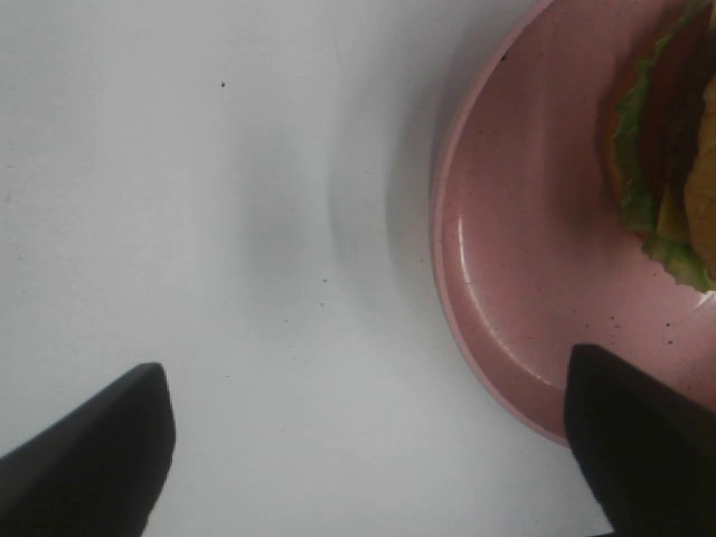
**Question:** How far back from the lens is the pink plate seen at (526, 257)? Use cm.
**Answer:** It's roughly 24.2 cm from the lens.

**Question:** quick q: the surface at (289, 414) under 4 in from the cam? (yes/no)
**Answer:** No

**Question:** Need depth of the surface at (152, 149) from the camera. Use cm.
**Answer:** Depth: 20.8 cm.

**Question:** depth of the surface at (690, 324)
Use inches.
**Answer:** Its depth is about 10.3 in.

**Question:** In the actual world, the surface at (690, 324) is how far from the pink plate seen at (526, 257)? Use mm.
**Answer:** roughly 90 mm

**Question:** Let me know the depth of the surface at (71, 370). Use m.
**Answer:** Somewhere near 0.216 m.

